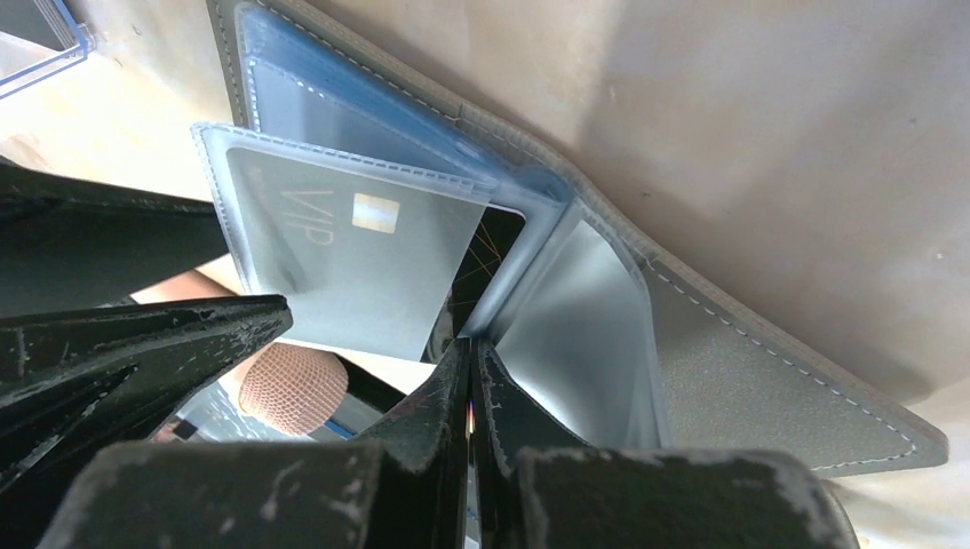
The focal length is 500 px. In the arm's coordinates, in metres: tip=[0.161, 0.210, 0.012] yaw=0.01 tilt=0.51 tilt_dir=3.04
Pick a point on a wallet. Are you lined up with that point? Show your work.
Wallet: pixel (654, 365)
Going straight down, the gripper lands at: (477, 338)
Offset right in the image ~ 0.048 m
Offset up in the image ~ 0.044 m, ignoring height (the point only appears below the landing spot because of the viewpoint)
Image right, in the arm's axes = (cos(yaw), sin(yaw)) = (cos(0.01), sin(0.01)) = (1.000, 0.010)
Image up, in the arm's axes = (-sin(yaw), cos(yaw)) = (-0.010, 1.000)
Move = offset right * image right + offset up * image up = 0.048 * (1.000, 0.010) + 0.044 * (-0.010, 1.000) = (0.048, 0.044) m
Goal = tip + move = (0.161, 0.210) + (0.048, 0.044) = (0.209, 0.254) m
Distance to move = sqrt(0.048**2 + 0.044**2) = 0.065 m
Lined up (within 0.02 m)? 0.065 >= 0.02, so no
